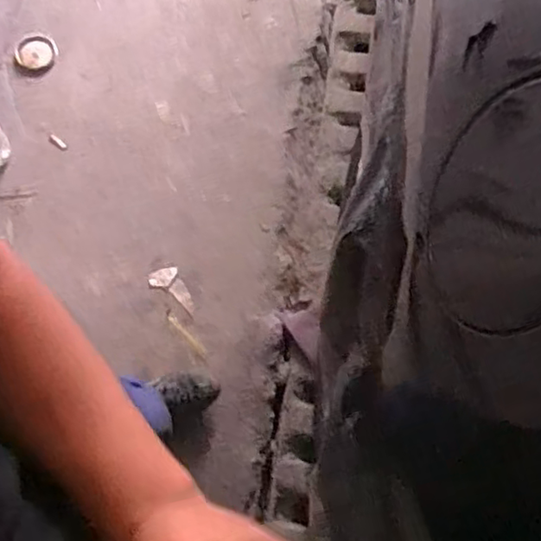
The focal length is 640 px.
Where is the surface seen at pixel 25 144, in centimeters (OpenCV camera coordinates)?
(-57.8, -29.1, 157.9)

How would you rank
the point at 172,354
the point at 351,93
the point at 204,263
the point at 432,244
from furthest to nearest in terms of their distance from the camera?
the point at 351,93
the point at 204,263
the point at 172,354
the point at 432,244

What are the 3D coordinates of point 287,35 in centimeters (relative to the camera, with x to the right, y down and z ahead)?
(4.3, -58.8, 172.2)

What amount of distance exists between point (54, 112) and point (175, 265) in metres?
0.493

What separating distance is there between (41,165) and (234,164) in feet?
1.488

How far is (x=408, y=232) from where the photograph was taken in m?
0.602

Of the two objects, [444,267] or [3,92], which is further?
[3,92]

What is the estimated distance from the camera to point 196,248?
1506mm

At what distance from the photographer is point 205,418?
133.1 centimetres

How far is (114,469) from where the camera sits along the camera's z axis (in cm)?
36.7

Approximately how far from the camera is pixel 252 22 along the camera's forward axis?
1.713 metres

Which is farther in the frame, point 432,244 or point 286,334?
point 286,334

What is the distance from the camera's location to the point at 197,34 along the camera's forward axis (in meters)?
1.680

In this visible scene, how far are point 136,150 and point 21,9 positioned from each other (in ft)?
1.586

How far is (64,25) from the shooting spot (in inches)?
66.35

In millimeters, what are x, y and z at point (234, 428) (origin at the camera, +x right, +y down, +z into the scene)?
(-78, 343, 1371)

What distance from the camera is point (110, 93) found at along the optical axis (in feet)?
5.373

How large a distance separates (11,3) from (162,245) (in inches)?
28.93

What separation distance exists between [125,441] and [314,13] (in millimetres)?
1610

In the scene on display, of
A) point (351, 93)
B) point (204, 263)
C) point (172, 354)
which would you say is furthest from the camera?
point (351, 93)

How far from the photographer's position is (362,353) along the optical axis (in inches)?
26.18

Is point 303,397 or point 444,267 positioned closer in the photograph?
point 444,267

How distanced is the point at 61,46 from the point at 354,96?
73.5cm
